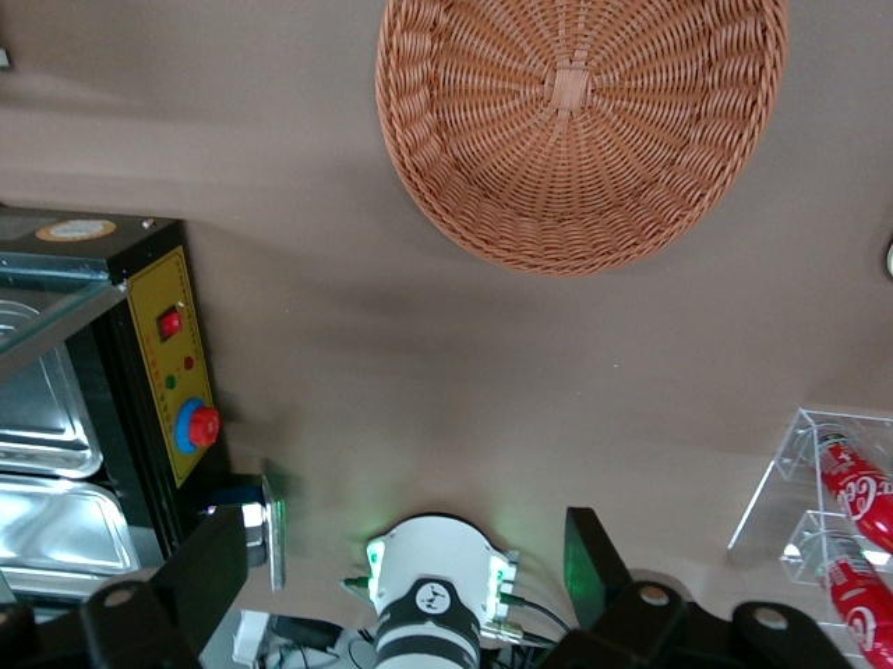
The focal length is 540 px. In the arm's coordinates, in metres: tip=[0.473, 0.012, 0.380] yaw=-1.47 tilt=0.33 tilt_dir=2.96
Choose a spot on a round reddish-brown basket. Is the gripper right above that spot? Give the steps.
Round reddish-brown basket: at (565, 133)
Spot straight below the gripper: (470, 221)
Error right in the picture ≈ 0.077 m
Error up in the picture ≈ 0.070 m
Picture right, in the arm's axes = (cos(yaw), sin(yaw)) = (cos(-1.47), sin(-1.47)) = (0.101, -0.995)
Picture up, in the arm's axes = (-sin(yaw), cos(yaw)) = (0.995, 0.101)
Move = error right × picture right + error up × picture up = 0.077 × (0.101, -0.995) + 0.070 × (0.995, 0.101) = (0.077, -0.070) m
New position = tip + move = (0.473, 0.012) + (0.077, -0.070) = (0.550, -0.058) m
Distance to move = √(0.077² + (-0.070)²) = 0.104 m
Lined up (within 0.02 m)? 0.104 ≥ 0.02, so no
